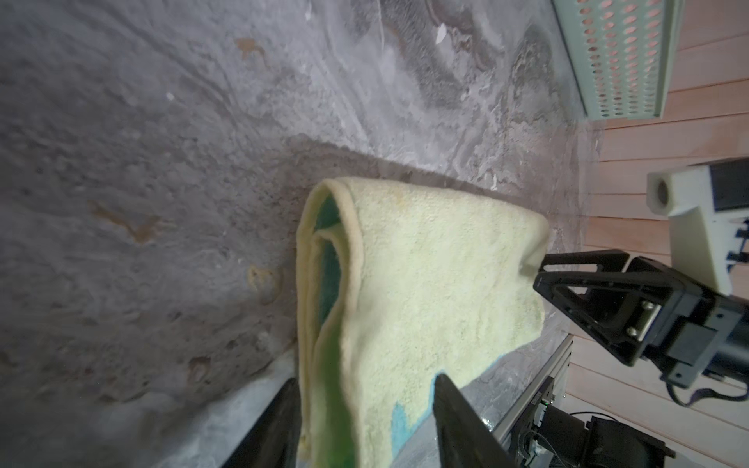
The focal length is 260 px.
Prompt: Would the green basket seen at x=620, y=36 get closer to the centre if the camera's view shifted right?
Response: yes

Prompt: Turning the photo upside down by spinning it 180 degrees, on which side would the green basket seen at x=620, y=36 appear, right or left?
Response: left

